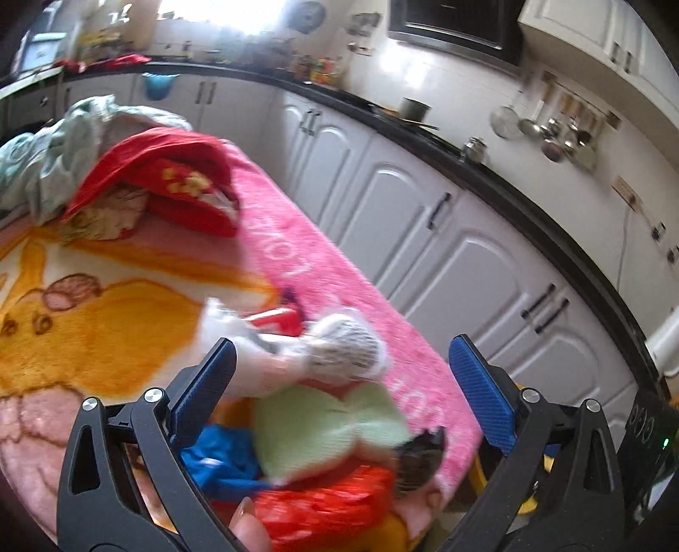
Please verify whether the lens is less than 300 centimeters from the surface at x=318, y=129.
Yes
Please verify whether the lens is less than 80 centimeters from the surface at x=229, y=181.
Yes
Please verify whether the lens is less than 300 centimeters from the surface at x=351, y=65.
Yes
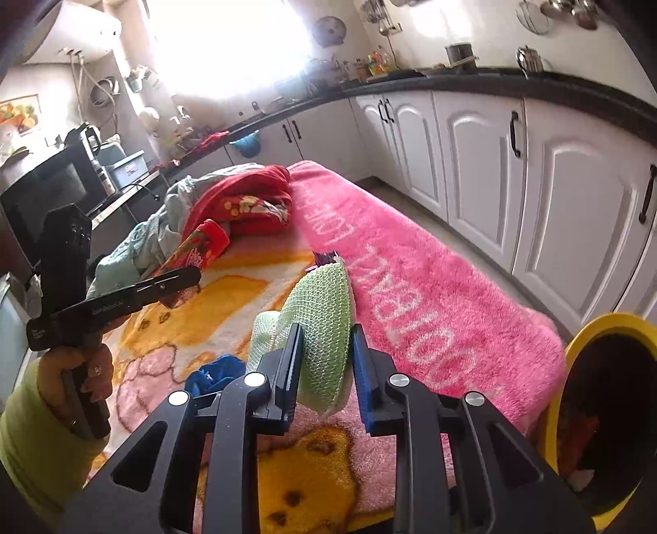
Please verify whether the lens is less than 10 centimeters from the surface at x=449, y=313.
No
Please verify whether the lens is less than 97 centimeters from the surface at x=329, y=116.
No
Please verify whether the lens is less than 90 centimeters from the surface at x=316, y=158.
No
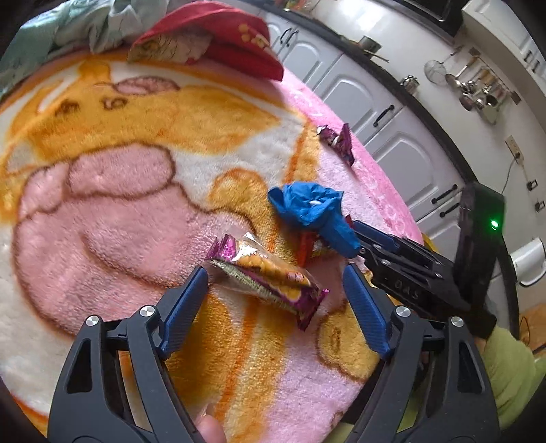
Please verify whether the lens is less than 6.4 centimeters from the surface at x=106, y=281.
No
Please verify whether the lens is less than 6 centimeters from the surface at x=393, y=260.
No
Please verify whether the lens is less than 8 centimeters from the surface at x=267, y=311.
No
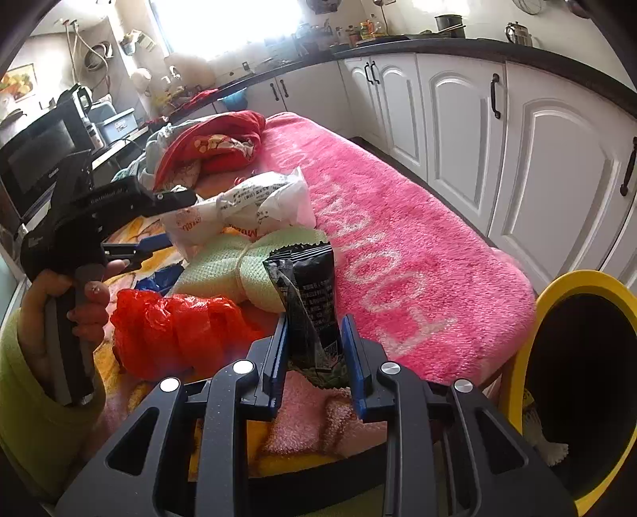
Please verify whether the lens is less than 300 centimeters from the surface at x=326, y=64.
Yes
Please verify whether the lens is less than 200 centimeters from the surface at x=474, y=174.
Yes
Please verify whether the lens is less than 7 centimeters from the surface at x=282, y=359.
No
